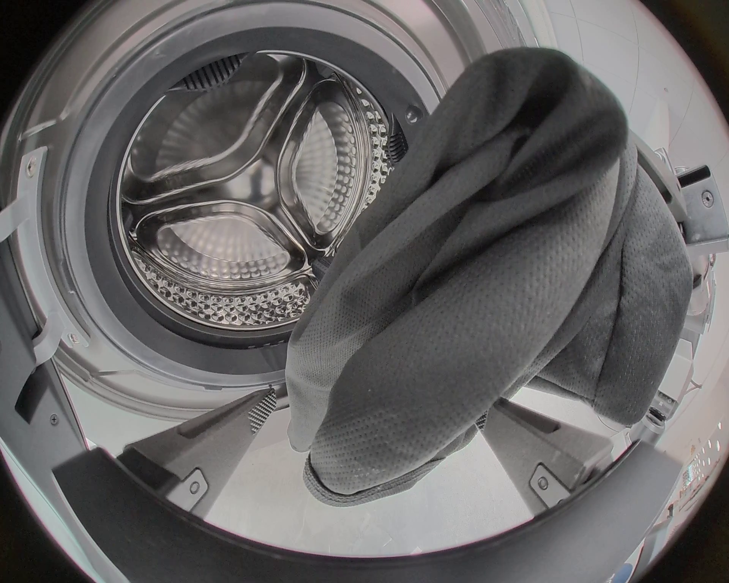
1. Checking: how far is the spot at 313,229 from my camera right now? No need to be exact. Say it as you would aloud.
Four hundred forty-eight millimetres.
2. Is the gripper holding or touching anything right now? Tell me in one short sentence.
It seems to be holding a bunched-up piece of dark grey fabric.
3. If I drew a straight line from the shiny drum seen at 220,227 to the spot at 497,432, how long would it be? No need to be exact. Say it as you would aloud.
Four hundred sixty-three millimetres.
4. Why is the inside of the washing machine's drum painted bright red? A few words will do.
It isn't red; it's shiny silver metal.
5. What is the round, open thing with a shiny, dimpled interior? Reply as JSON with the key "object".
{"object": "washing machine drum"}
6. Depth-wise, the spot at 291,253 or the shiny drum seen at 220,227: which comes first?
The shiny drum seen at 220,227.
